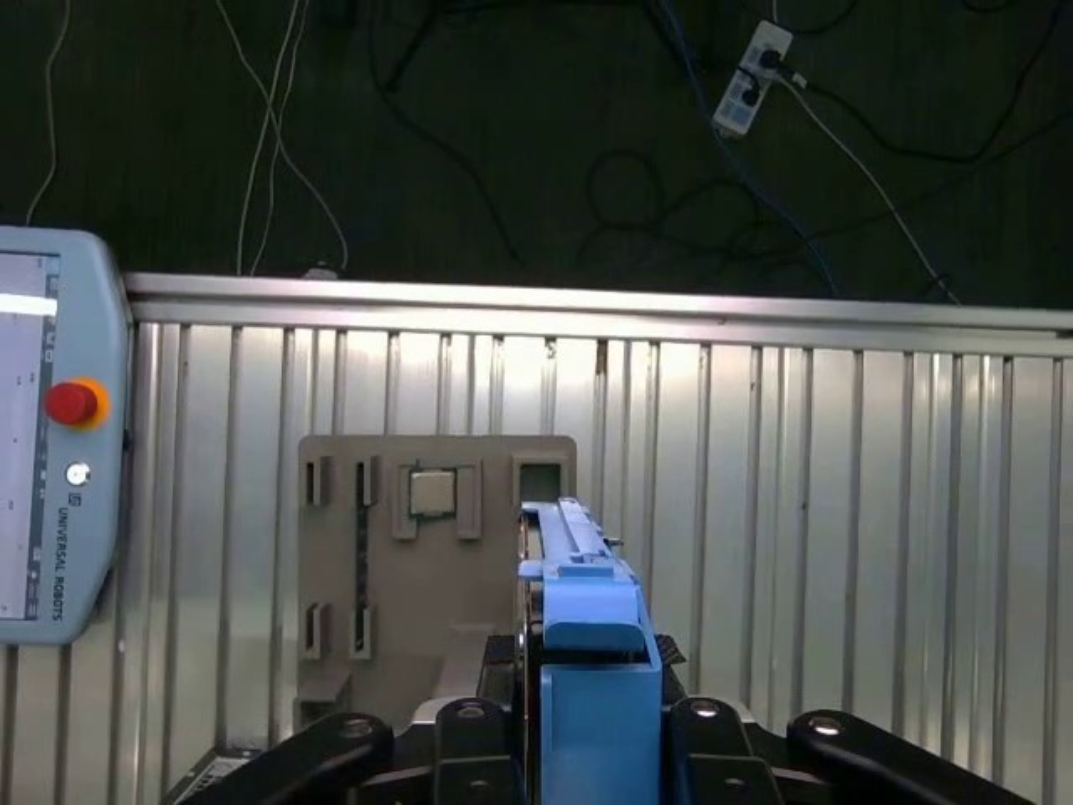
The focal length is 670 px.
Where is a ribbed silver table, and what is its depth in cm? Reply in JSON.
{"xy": [839, 505], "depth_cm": 51.5}
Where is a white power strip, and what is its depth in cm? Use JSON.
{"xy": [750, 76], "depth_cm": 134.9}
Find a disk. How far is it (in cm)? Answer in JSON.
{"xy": [579, 587], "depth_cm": 12.8}
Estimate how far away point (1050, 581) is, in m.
0.517
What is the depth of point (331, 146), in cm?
134.6
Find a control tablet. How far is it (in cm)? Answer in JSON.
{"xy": [42, 455], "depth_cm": 47.2}
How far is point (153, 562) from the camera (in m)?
0.504
